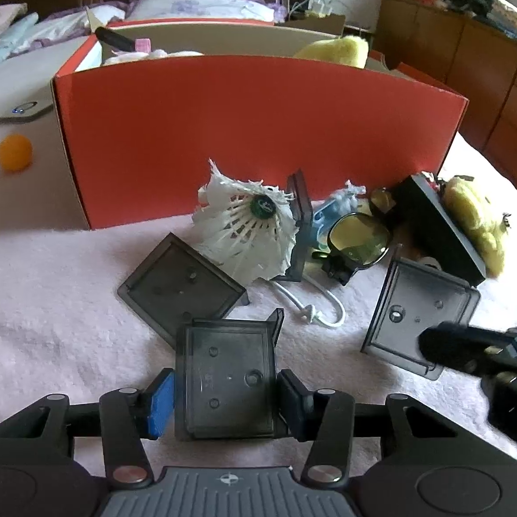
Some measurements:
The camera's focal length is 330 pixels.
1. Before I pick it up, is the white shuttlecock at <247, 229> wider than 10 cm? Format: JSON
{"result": false}
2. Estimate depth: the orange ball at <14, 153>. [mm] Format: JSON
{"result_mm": 262}
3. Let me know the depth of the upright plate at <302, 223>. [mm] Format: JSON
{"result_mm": 176}
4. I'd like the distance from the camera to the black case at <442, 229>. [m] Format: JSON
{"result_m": 0.20}
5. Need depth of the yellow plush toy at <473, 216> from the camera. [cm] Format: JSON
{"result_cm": 20}
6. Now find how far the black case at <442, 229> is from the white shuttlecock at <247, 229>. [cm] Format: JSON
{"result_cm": 15}
